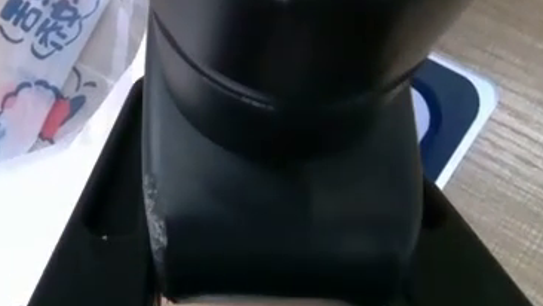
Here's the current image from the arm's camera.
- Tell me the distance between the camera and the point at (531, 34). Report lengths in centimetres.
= 24.8
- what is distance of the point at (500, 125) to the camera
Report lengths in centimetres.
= 24.6
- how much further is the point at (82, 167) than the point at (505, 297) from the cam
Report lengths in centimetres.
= 10.7
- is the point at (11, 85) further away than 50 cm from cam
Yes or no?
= No
